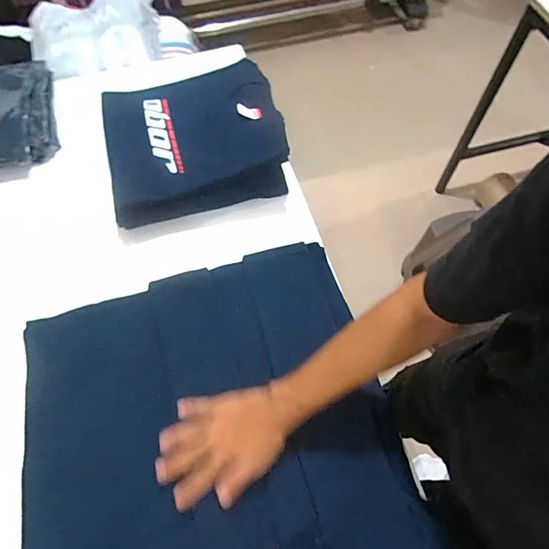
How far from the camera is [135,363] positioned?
2.083ft

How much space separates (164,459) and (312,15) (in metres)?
2.409

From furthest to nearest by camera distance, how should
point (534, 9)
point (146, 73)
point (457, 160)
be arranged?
point (457, 160) → point (534, 9) → point (146, 73)

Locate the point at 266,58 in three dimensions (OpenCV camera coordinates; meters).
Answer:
(-0.048, -1.336, 2.433)

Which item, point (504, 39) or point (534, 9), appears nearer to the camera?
point (534, 9)

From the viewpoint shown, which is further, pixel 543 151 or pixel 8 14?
pixel 8 14

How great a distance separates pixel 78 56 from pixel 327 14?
1802 mm

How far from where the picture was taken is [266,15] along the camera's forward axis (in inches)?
84.86

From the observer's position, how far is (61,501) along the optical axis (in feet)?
1.788

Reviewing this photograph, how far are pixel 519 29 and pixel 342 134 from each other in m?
0.772

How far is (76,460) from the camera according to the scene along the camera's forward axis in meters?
0.573

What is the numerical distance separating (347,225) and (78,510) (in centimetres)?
157.7

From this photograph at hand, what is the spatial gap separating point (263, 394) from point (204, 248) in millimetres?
337

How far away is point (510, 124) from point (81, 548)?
187.0cm

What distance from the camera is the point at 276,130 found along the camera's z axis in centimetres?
75.5

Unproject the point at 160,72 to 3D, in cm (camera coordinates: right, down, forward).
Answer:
(-29.5, -52.0, 101.2)

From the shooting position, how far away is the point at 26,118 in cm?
82.2

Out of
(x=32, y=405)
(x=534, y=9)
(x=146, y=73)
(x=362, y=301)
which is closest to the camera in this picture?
(x=32, y=405)

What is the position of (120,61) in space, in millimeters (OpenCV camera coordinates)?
(-385, -533, 986)

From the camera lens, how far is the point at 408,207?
184.1 centimetres

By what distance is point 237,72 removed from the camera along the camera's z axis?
0.799m

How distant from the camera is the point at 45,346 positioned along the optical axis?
0.634 meters
